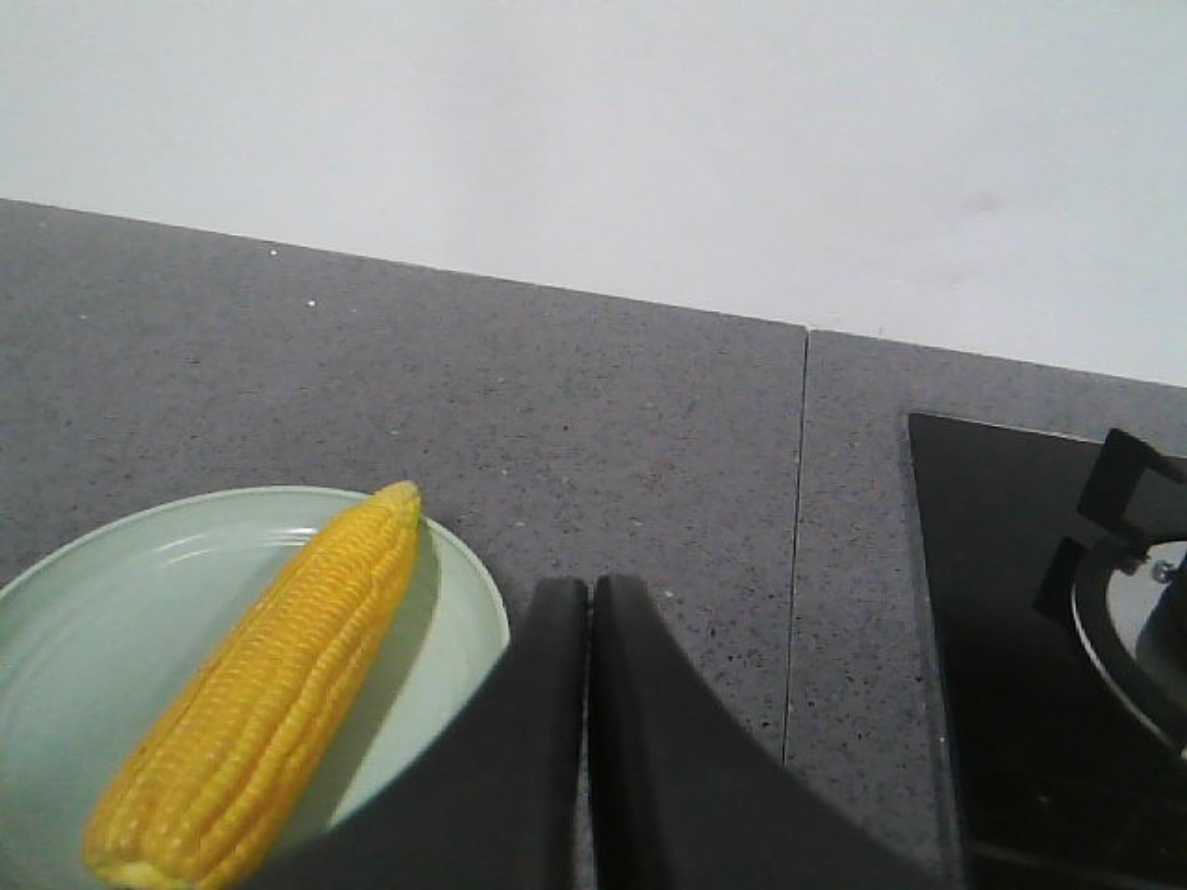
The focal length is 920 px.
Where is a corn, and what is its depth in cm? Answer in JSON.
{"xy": [195, 807], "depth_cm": 25.8}
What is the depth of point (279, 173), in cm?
67.7
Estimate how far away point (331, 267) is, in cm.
67.6
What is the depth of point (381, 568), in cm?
34.4
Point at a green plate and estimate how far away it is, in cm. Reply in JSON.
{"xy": [117, 616], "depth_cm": 36.5}
